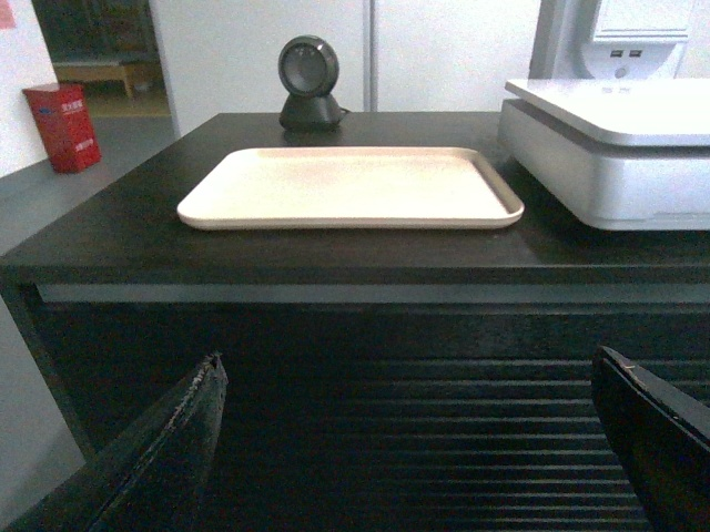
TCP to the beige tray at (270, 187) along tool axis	15.1 inches.
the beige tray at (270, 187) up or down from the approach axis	Down.
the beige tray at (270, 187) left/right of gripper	Left.
